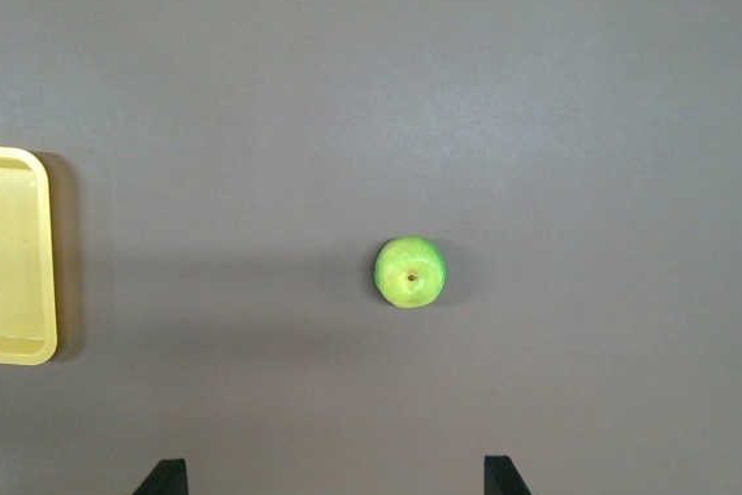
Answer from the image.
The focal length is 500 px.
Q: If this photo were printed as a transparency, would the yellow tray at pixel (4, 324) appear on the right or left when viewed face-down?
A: Right.
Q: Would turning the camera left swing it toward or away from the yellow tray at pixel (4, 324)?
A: Toward.
